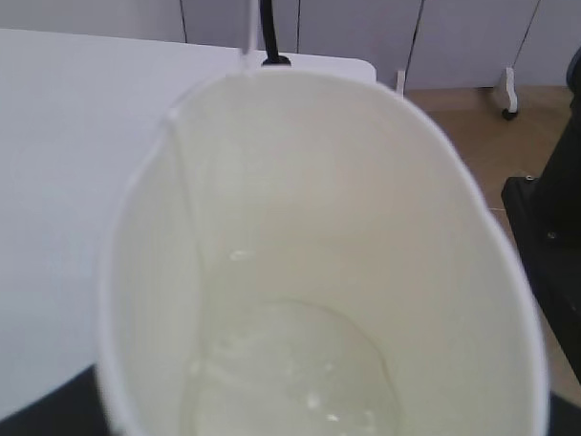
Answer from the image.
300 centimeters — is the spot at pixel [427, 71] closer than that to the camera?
Yep
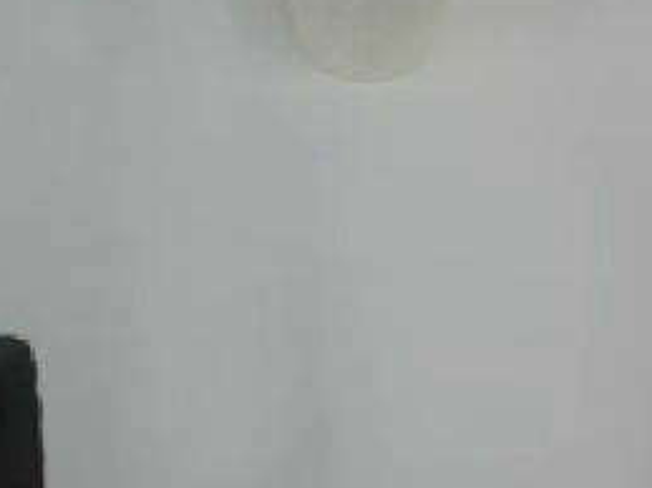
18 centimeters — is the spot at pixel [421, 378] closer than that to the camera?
Nope
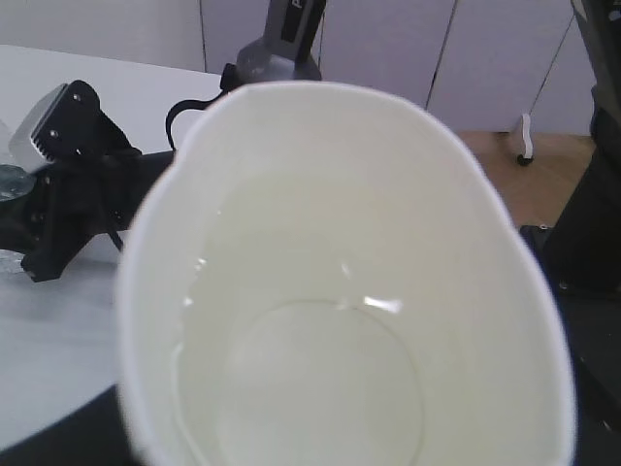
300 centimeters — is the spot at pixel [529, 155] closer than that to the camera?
Yep
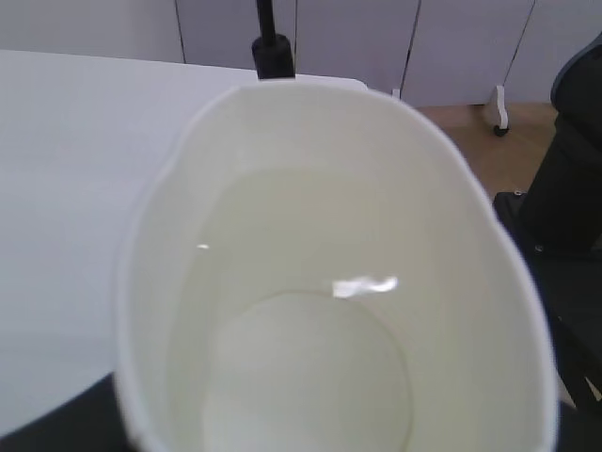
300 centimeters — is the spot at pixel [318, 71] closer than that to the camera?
Yep
